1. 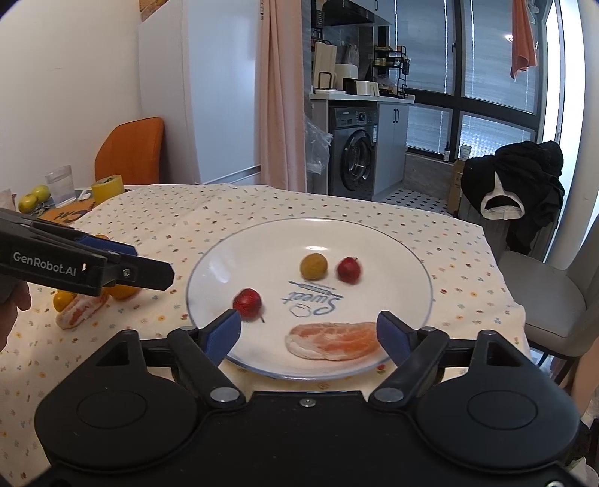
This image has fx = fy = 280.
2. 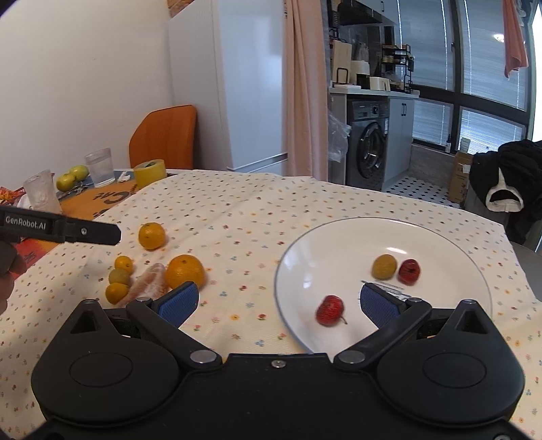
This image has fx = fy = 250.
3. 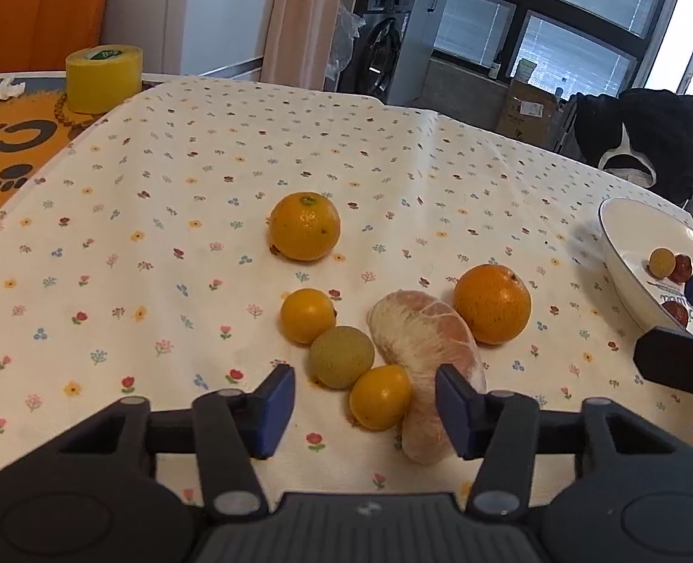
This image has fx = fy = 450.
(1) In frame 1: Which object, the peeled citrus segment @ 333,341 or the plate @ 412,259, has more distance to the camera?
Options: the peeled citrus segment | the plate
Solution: the plate
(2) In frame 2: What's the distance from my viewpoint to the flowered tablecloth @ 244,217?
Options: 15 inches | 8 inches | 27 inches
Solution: 15 inches
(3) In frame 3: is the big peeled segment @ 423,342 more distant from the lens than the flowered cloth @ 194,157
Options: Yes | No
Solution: No
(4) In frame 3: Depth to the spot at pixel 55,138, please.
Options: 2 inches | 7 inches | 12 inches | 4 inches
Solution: 12 inches
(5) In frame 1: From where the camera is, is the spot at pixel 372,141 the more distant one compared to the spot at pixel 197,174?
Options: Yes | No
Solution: Yes
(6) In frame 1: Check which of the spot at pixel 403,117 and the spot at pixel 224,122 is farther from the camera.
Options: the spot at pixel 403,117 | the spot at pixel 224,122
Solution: the spot at pixel 403,117
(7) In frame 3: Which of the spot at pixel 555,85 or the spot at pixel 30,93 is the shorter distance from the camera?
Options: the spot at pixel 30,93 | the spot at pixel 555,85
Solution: the spot at pixel 30,93
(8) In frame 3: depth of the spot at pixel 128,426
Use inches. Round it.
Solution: 3 inches
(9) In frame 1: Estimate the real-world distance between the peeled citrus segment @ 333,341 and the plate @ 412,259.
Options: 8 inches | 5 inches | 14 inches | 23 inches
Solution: 5 inches
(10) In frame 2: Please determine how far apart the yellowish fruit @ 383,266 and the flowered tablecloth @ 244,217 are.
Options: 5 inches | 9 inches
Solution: 9 inches
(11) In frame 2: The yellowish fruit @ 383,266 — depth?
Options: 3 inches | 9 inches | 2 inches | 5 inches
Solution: 9 inches
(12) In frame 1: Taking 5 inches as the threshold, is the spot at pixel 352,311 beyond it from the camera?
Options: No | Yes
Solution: Yes
